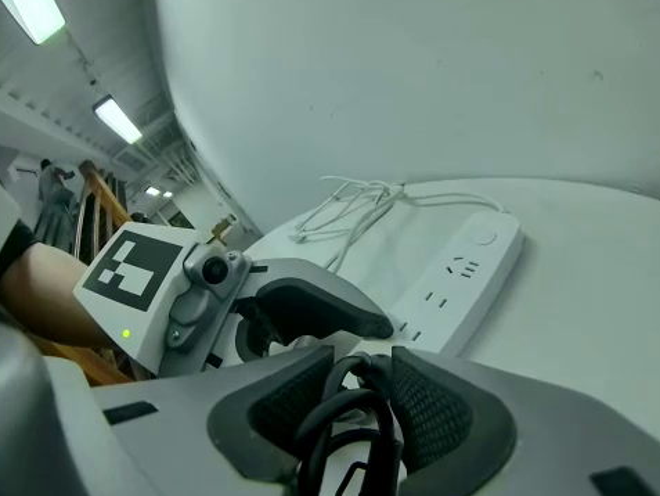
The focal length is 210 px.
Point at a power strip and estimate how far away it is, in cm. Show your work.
Location: (464, 265)
Edges: (432, 262), (490, 303)
Apparent size = sqrt((490 - 432)^2 + (303 - 262)^2) = 71 px
Actual size: about 5.5 cm
Distance from the camera = focal length * actual size / apparent size = 210 * 5.5 / 71 = 16.3 cm
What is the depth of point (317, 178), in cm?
65.5
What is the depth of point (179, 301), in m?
0.10
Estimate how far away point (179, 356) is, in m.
0.09
